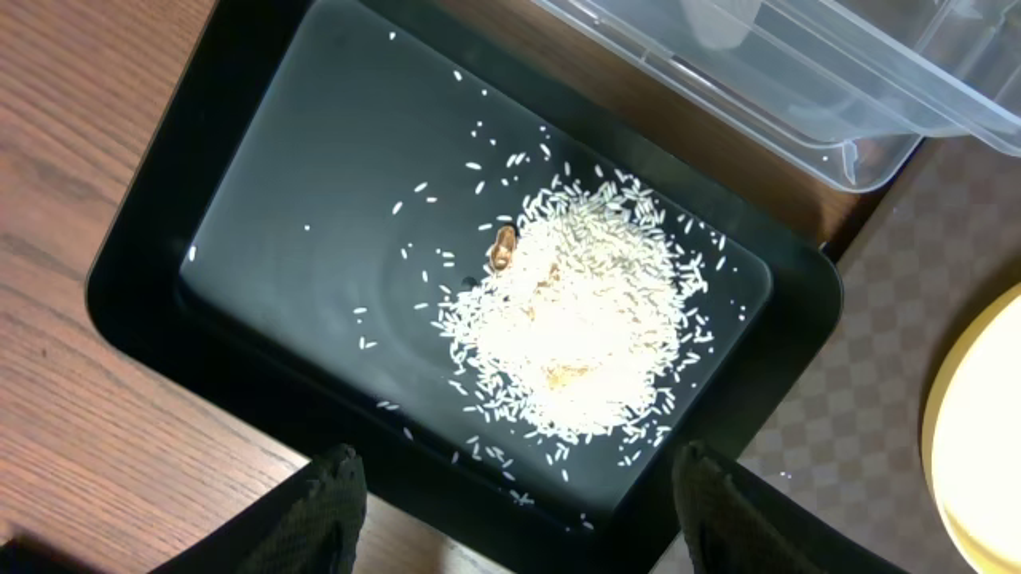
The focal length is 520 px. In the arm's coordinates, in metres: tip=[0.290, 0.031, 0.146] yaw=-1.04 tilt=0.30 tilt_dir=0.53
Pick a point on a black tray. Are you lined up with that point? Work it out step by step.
Black tray: at (243, 327)
Going straight down, the gripper lands at: (511, 310)
Offset right in the picture ≈ -0.132 m
Offset up in the picture ≈ -0.012 m
Picture right, in the arm's axes = (cos(yaw), sin(yaw)) = (cos(-1.04), sin(-1.04)) = (0.506, -0.862)
Picture up, in the arm's axes = (-sin(yaw), cos(yaw)) = (0.862, 0.506)
Move = offset right × picture right + offset up × picture up = -0.132 × (0.506, -0.862) + (-0.012) × (0.862, 0.506) = (-0.077, 0.108) m
New position = tip + move = (0.290, 0.031) + (-0.077, 0.108) = (0.213, 0.139) m
Distance to move = √((-0.077)² + 0.108²) = 0.133 m
Lined up (within 0.02 m)? 0.133 ≥ 0.02, so no
